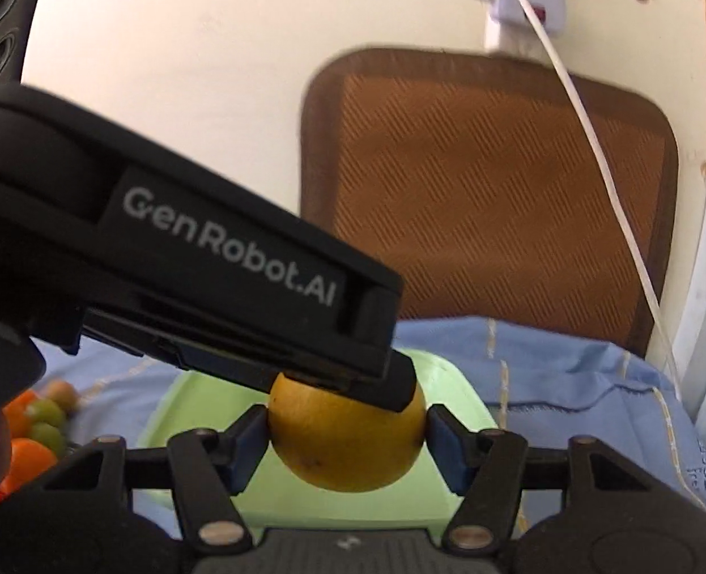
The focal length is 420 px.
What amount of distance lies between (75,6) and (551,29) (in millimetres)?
573

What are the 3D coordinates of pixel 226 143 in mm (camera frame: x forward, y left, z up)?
(407, 130, 150)

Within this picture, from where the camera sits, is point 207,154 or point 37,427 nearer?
point 37,427

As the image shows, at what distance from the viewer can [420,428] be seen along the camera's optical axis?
0.120 meters

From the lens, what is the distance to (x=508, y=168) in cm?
34.9

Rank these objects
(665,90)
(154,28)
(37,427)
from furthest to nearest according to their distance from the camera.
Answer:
(154,28) → (665,90) → (37,427)

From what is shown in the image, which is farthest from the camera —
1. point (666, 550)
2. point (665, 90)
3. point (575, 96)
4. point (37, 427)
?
point (665, 90)

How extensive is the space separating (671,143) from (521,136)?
169mm

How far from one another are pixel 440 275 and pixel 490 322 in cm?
6.6

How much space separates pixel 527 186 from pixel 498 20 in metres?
0.152

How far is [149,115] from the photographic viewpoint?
0.411 m

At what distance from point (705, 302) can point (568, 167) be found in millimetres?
211

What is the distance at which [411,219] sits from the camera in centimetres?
37.8

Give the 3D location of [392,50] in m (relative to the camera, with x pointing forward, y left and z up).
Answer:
(0.334, -0.035, 0.211)

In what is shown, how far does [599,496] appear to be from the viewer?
0.059 meters

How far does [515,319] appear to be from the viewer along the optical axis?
38.6 cm

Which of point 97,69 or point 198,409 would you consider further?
point 97,69

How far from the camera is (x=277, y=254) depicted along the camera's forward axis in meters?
0.063

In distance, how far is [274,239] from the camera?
0.063m

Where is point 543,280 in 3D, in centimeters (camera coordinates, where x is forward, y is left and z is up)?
(37.1, -18.0, 0.8)

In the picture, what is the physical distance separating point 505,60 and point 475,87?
0.040m

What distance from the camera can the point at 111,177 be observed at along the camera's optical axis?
48 millimetres

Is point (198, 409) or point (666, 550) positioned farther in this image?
point (198, 409)
